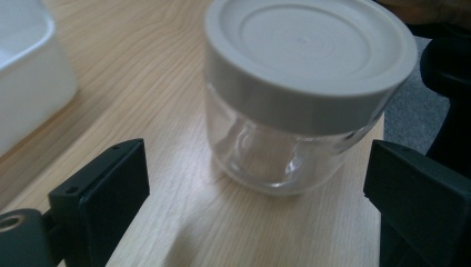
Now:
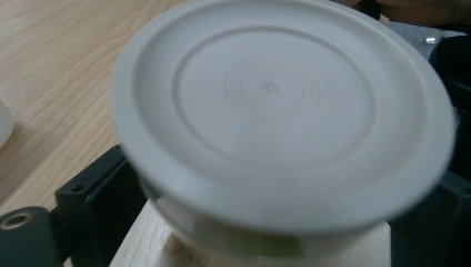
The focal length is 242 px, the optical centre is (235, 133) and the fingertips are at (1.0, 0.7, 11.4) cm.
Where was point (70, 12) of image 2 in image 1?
[110, 2]
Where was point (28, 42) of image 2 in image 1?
[77, 25]
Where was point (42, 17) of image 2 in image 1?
[87, 5]
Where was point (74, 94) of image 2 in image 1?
[121, 66]
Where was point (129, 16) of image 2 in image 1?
[161, 7]
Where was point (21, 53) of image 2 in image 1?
[73, 33]
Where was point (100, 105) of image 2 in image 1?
[143, 76]
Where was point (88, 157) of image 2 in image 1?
[137, 114]
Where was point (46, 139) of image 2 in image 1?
[101, 100]
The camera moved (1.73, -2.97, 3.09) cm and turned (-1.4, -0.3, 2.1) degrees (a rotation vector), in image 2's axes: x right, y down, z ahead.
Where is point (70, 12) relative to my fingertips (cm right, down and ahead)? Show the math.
In image 1: (110, 2)
Lens distortion: small
With the camera's turn undone = (110, 2) rotated by (1.4, 0.3, -2.1) degrees = (105, -1)
Parallax in x = 105 - 70 = 35 px
Pixels from centre = 105 - 235 = -130 px
Depth = (focal length × move right - pixels from centre × move ahead) / parallax = (242 × 1.73 - (-130) × 3.09) / 35 = (418.66 - (-401.7)) / 35 = 820.36 / 35 = 23.4 cm
Right of the camera ≈ -16.1 cm
Down from the camera ≈ -11.8 cm
From the fingertips = (right, down, depth) - fingertips = (-16.1, -11.8, 23.4) - (1.0, 0.7, 11.4) = (-17.1, -12.5, 12.0) cm
Between the fingers? no
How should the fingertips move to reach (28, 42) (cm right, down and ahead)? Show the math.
In image 1: (77, 25)
Lens distortion: small
With the camera's turn undone = (77, 25) rotated by (1.4, 0.3, -2.1) degrees = (73, 24)
Parallax in x = 73 - 28 = 45 px
Pixels from centre = 73 - 235 = -162 px
Depth = (focal length × move right - pixels from centre × move ahead) / parallax = (242 × 1.73 - (-162) × 3.09) / 45 = (418.66 - (-500.58)) / 45 = 919.24 / 45 = 20.4 cm
Right of the camera ≈ -17.7 cm
Down from the camera ≈ -7.7 cm
From the fingertips = (right, down, depth) - fingertips = (-17.7, -7.7, 20.4) - (1.0, 0.7, 11.4) = (-18.7, -8.4, 9.0) cm
Between the fingers? no
